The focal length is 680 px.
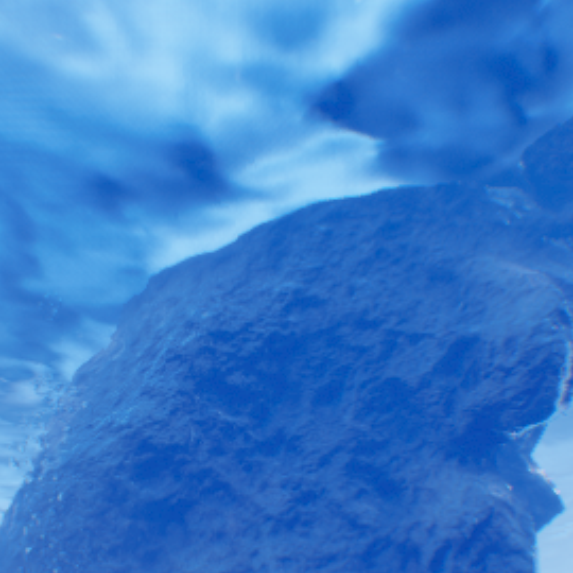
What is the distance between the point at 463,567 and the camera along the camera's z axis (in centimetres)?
979

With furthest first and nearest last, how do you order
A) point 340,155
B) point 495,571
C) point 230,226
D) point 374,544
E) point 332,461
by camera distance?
point 230,226 > point 340,155 > point 332,461 > point 374,544 > point 495,571

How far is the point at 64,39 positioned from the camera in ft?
30.7

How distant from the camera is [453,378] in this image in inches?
447

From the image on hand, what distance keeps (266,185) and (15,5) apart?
490cm

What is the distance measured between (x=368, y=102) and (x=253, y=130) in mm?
1773

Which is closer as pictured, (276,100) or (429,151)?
(276,100)

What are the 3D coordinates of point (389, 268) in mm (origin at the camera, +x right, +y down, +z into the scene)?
(1723, -217, 12458)

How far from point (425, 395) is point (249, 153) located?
4898 mm

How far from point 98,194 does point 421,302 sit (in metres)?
5.81

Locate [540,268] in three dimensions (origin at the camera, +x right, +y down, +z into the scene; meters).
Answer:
(4.14, -0.18, 12.22)

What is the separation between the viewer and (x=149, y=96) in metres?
10.3

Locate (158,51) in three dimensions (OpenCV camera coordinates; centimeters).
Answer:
(-182, -311, 980)

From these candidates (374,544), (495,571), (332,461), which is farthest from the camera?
(332,461)

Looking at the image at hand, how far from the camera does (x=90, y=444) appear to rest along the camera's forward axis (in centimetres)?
1091

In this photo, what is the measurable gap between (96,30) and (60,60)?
26.7 inches

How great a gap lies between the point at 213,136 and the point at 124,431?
4935mm

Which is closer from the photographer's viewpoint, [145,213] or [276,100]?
[276,100]

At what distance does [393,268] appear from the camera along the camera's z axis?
12476 mm

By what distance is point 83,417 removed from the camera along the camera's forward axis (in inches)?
447

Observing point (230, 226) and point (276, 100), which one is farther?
point (230, 226)

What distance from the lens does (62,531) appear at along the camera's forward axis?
10.3 m

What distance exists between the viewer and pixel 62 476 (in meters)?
10.7
